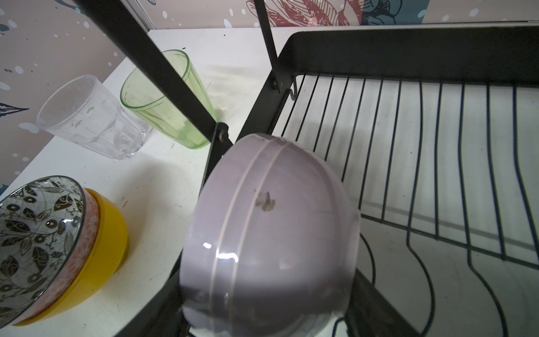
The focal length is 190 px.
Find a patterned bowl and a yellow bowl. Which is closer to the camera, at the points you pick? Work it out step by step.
Patterned bowl: pixel (49, 213), depth ≈ 20.3 cm
Yellow bowl: pixel (105, 260), depth ≈ 17.9 cm
Comparison: 17.9 < 20.3
Closer: yellow bowl
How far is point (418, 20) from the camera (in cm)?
29.0
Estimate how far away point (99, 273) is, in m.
0.18
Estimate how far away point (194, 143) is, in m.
0.25
